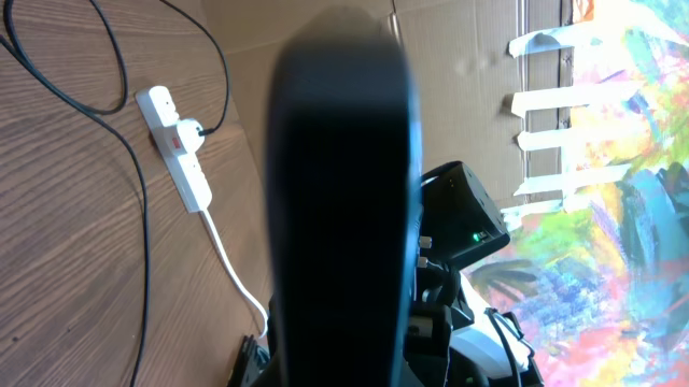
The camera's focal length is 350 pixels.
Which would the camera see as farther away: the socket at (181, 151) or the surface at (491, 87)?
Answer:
the surface at (491, 87)
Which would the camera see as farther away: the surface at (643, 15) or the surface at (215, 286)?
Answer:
the surface at (643, 15)
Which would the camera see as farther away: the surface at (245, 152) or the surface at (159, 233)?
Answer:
the surface at (245, 152)
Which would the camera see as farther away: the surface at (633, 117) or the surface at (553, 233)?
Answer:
the surface at (553, 233)
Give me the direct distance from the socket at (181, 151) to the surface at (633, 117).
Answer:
109.9 centimeters
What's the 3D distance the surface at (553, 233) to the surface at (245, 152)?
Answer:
95.2 centimeters
